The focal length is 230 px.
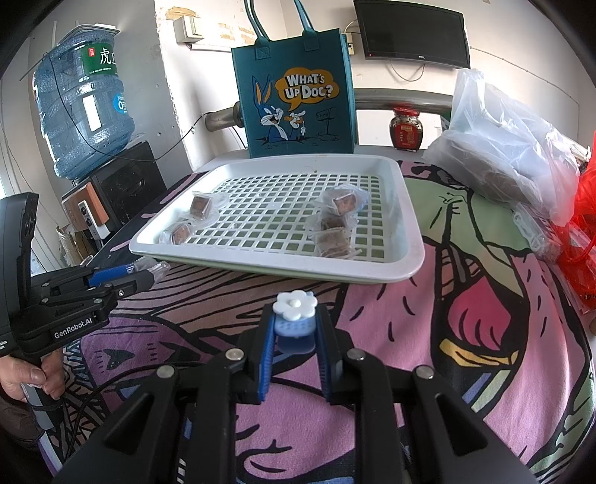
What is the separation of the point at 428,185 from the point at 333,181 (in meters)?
0.151

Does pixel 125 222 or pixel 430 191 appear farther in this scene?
pixel 125 222

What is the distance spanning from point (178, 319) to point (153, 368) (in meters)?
0.052

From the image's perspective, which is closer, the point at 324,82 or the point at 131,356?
the point at 131,356

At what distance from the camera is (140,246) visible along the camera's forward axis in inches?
8.54

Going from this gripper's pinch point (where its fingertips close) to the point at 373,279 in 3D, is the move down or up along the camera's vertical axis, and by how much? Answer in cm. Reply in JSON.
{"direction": "up", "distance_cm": 1.9}

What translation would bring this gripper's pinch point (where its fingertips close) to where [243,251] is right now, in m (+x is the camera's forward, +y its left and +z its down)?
(0.046, 0.042, -0.036)

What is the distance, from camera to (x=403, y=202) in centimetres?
20.7

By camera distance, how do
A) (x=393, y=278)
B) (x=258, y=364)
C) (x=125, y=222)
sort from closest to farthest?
(x=258, y=364) → (x=393, y=278) → (x=125, y=222)

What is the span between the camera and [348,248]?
179 millimetres

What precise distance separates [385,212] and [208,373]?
23.3 cm

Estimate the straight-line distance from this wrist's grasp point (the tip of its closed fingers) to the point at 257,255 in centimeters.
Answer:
6.1

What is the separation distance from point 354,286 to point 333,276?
41 mm

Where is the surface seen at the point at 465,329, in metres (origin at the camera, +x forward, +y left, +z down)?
(0.128, -0.126, 0.058)

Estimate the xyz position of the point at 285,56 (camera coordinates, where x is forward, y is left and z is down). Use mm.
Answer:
(360, 21, -423)

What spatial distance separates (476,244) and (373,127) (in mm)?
1408

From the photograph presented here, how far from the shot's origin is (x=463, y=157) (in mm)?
267

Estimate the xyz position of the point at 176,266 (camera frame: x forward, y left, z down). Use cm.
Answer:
(23.9, 13.7, 1.7)

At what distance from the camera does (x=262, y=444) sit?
0.318ft

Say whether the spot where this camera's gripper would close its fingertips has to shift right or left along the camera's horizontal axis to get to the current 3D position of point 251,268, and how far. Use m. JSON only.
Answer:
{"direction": "left", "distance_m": 0.033}

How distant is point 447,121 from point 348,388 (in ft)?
1.747

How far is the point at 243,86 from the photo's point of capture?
1.355 ft

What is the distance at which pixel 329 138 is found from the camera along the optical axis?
0.451 meters

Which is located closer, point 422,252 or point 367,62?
point 422,252

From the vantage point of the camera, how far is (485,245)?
0.598 feet

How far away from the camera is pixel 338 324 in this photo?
15.8 centimetres

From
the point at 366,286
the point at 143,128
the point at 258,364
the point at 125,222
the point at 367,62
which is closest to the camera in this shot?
the point at 258,364
